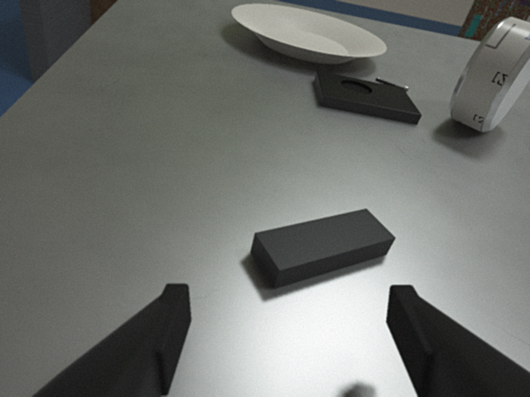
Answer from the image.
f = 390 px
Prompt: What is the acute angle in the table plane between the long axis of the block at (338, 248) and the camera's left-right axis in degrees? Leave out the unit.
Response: 28

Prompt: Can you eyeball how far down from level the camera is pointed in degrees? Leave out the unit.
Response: 37

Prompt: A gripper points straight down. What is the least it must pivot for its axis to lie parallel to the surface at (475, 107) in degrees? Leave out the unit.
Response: 24

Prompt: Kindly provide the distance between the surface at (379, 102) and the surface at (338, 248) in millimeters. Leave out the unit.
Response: 190

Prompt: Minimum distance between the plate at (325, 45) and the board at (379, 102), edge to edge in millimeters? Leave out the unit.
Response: 22

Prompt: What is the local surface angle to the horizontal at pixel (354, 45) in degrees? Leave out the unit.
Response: 25

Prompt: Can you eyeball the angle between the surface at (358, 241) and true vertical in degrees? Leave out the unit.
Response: 90

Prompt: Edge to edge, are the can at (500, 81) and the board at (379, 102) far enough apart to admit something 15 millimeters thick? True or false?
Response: true

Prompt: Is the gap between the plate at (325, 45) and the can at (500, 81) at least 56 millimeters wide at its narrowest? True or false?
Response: true

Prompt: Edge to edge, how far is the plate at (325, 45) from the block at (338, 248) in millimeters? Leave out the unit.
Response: 216

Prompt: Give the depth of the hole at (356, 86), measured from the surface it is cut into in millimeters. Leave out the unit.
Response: 3

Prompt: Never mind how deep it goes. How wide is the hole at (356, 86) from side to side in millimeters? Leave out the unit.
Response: 28

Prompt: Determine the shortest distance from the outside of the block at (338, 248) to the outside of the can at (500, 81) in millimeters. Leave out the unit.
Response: 172

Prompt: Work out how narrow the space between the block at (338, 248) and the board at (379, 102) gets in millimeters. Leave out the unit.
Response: 141

